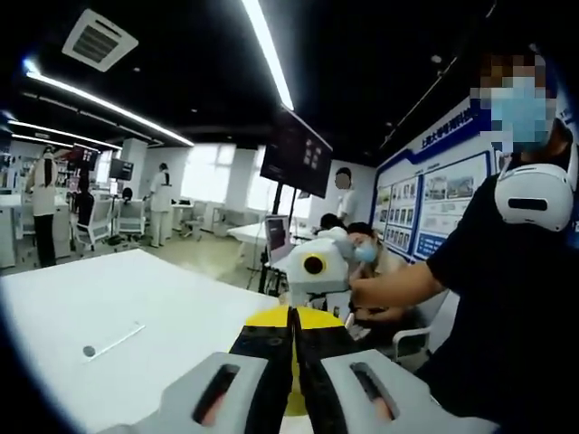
Prompt: how far away is point (178, 227) from the camera in this shot
Use m. Format: JSON
Response: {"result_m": 4.06}

Prompt: how far away is point (272, 197) from the camera in this shot
Use m. Format: JSON
Response: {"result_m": 4.75}

Prompt: how far away is point (268, 165) from the camera in this shot
Use m. Format: JSON
Response: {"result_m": 0.76}

Prompt: how far away is point (312, 170) from the camera in this shot
Use m. Format: JSON
Response: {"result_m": 1.01}

Prompt: how far away is point (225, 193) from the camera in this shot
Use m. Format: JSON
Response: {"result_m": 4.80}

Prompt: how far away is point (393, 167) from the camera in this shot
Use m. Format: JSON
Response: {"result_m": 3.21}

Prompt: What's the distance to point (194, 258) from the camera position? Use m. Format: JSON
Response: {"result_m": 2.94}

